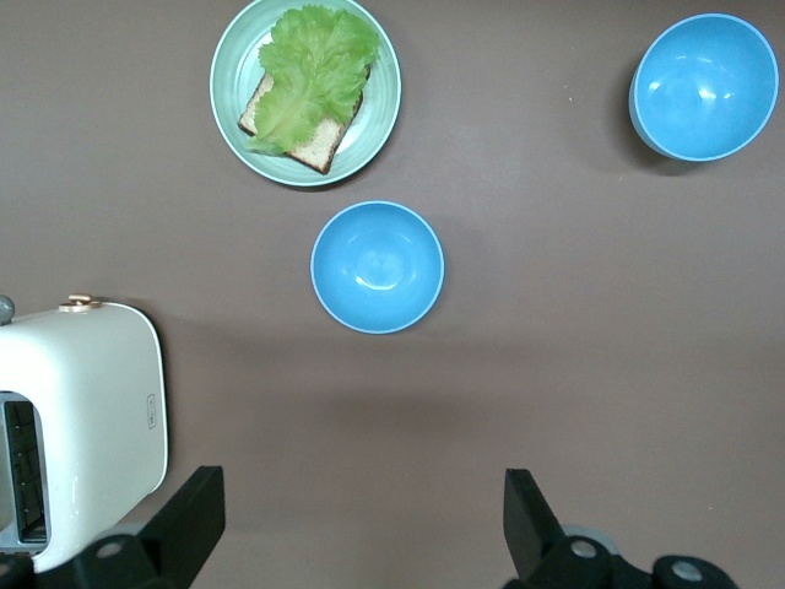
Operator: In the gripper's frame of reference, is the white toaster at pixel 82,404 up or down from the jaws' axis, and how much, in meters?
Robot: The up/down offset of the white toaster at pixel 82,404 from the tool axis, in the end effector's frame, is 0.052 m down.
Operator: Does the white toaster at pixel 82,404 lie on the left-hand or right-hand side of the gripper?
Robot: Left, judging by the image.
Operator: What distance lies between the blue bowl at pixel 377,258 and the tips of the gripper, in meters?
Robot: Around 0.373 m to the blue bowl at pixel 377,258.
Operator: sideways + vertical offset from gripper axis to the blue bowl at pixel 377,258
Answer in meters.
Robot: The sideways and vertical offset from the gripper's axis to the blue bowl at pixel 377,258 is 0.011 m left and 0.076 m up.
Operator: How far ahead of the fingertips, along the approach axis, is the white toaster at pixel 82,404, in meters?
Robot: Close to 0.248 m.
